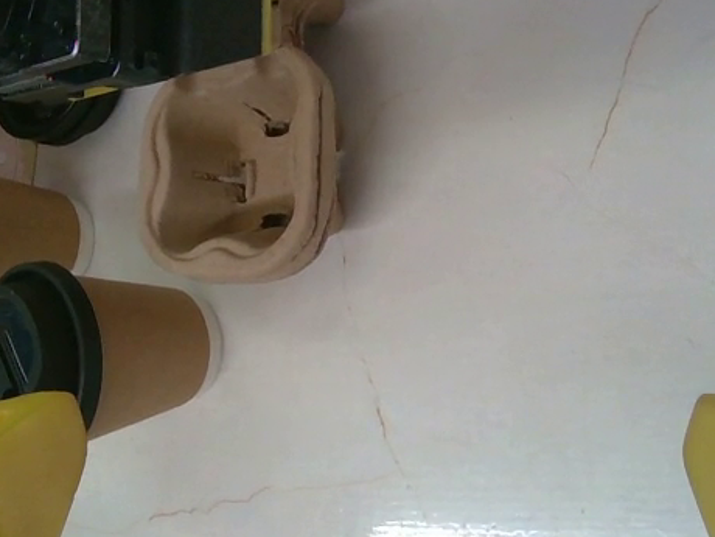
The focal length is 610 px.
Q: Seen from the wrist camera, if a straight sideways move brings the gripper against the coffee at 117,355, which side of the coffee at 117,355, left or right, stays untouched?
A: Left.
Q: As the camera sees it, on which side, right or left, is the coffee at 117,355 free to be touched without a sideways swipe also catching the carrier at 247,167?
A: Left.
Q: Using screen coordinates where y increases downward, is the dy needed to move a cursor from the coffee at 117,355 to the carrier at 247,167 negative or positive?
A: Negative.
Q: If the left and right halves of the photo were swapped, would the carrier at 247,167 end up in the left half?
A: No.
